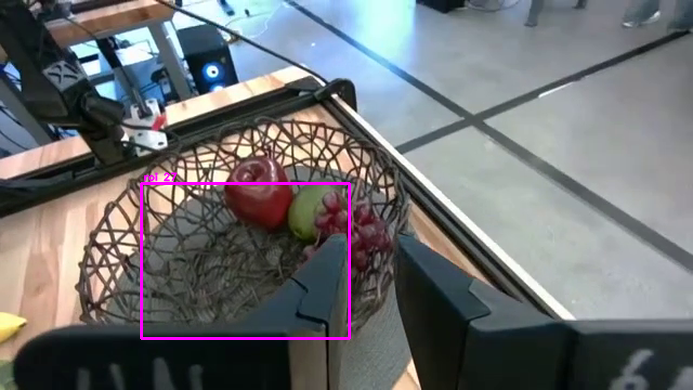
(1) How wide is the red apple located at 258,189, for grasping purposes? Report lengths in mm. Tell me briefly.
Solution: Best guess: 77 mm.
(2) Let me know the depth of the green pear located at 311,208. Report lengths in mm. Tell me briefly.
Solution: About 395 mm.
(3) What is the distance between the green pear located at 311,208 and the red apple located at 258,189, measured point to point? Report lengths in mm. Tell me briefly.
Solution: approx 63 mm
